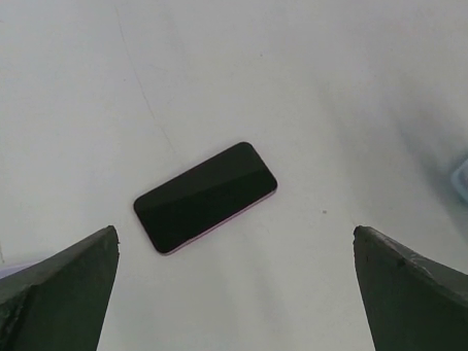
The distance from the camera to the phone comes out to 16.8 inches.
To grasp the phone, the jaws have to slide left.
